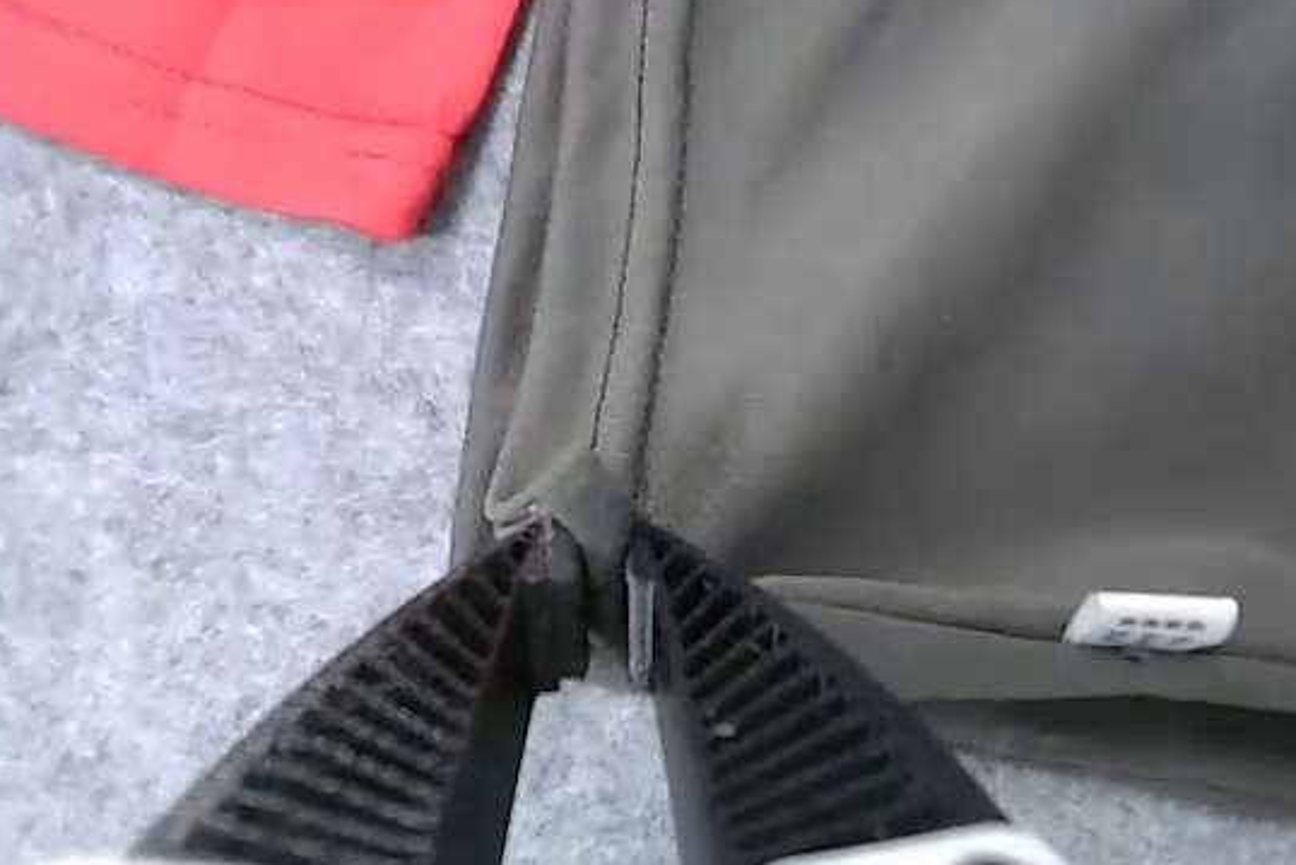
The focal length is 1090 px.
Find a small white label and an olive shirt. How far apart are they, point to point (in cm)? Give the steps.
Small white label: at (1152, 625), depth ~ 14.6 cm
Olive shirt: at (981, 230), depth ~ 15.3 cm
Offset across the image ~ 5.7 cm
Depth offset = 15.3 - 14.6 = 0.7 cm
Total distance = sqrt(offset across the image**2 + depth offset**2) = sqrt(5.7**2 + 0.7**2) = 5.7 cm
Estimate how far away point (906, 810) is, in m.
0.082
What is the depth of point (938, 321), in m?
0.154
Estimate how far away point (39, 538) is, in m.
0.177
